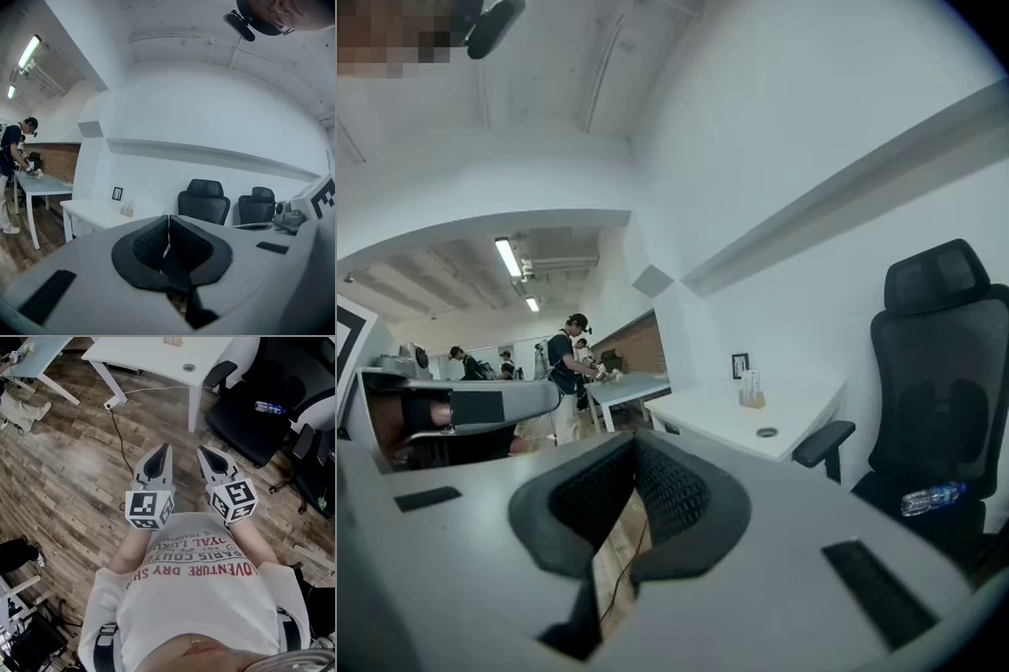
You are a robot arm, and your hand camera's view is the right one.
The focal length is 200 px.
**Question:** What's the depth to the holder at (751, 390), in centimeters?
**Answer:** The depth is 77.0cm.

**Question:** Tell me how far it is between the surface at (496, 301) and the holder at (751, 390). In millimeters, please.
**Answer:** 5844mm or so.

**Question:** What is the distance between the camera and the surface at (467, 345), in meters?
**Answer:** It's about 3.534m away.

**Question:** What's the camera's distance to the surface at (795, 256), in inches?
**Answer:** Estimated at 33.2in.

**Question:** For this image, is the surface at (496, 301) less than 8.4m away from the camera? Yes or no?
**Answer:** Yes

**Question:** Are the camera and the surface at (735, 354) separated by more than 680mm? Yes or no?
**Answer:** Yes

